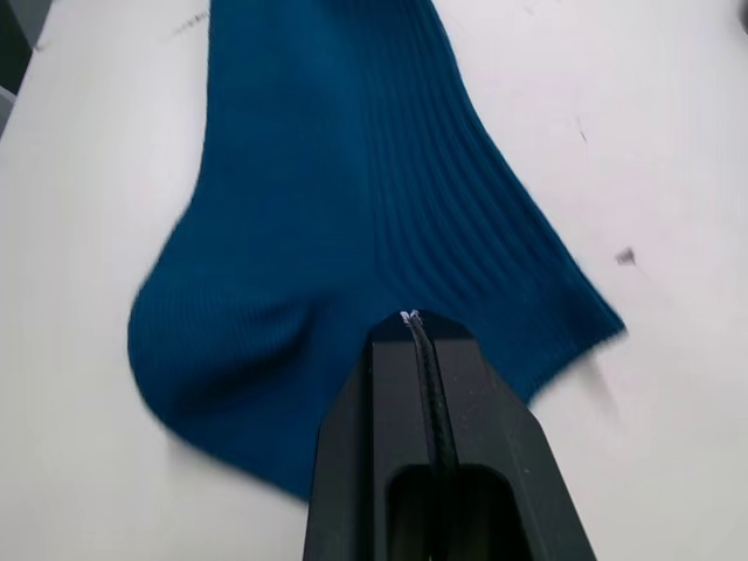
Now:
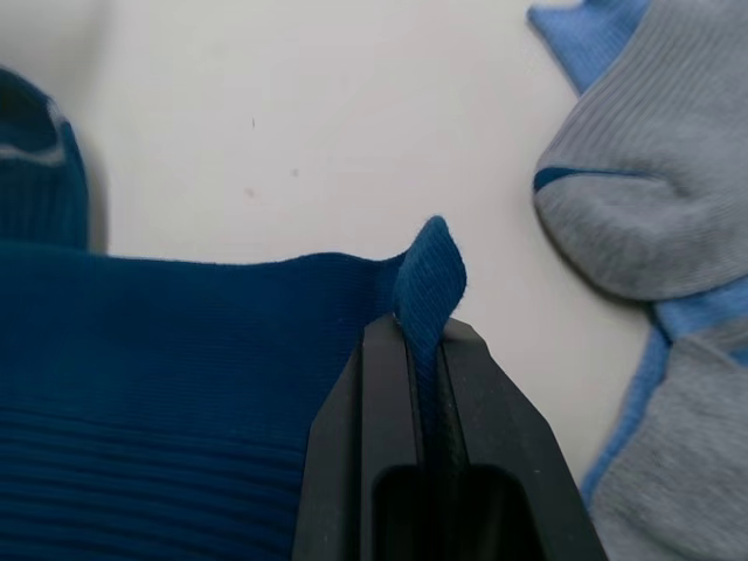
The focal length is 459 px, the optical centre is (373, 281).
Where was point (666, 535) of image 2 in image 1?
out of view
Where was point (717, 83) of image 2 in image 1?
out of view
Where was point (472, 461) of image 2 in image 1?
on the gripper
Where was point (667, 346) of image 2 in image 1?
out of view
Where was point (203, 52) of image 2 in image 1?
out of view
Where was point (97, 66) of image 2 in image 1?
out of view
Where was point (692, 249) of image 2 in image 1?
out of view
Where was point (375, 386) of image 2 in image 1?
on the gripper
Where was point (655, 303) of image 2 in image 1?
out of view
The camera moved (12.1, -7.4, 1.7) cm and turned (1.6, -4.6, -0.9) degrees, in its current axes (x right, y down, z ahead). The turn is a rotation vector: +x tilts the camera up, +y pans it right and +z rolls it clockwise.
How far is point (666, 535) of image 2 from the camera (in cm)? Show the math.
Same point in image 1: out of view, so can't triangulate
Depth ≈ 10.1 cm
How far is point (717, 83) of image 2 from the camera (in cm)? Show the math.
Same point in image 1: out of view, so can't triangulate
Depth ≈ 18.0 cm
